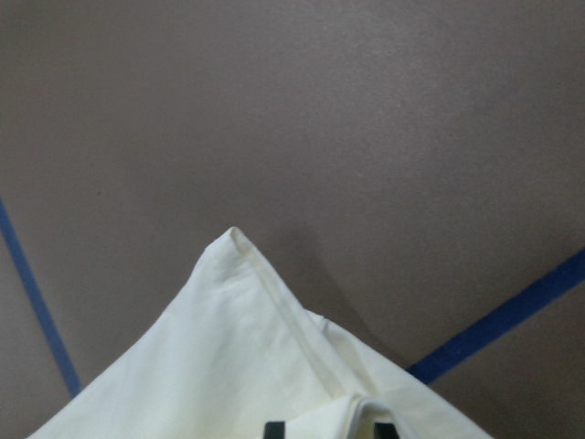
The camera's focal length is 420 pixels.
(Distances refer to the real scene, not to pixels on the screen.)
Q: Judging from the image, how far is the spot at (307, 124) from the spot at (319, 415)?
A: Estimated: 14 cm.
Q: Quick check: how far is the spot at (82, 416) from the spot at (44, 344)?
A: I get 5 cm.
Q: Of the two, the spot at (319, 415) and the spot at (82, 416), which is closest to the camera?
A: The spot at (319, 415) is closer.
Q: the depth at the spot at (311, 82)?
A: 22 cm or so.
Q: Could you estimate how far the spot at (513, 337) is from the camera?
A: Its depth is about 17 cm.
Q: Determine whether the spot at (307, 124) is located at a distance greater than 10 cm from the camera. Write 1 for yes and 0 for no.
A: 1
Q: From the camera, how far is the spot at (18, 315)?
A: 27 cm, roughly.
Q: Is the separation between the spot at (44, 344) and the camera under 10 cm? Write 1 for yes and 0 for no.
A: 0
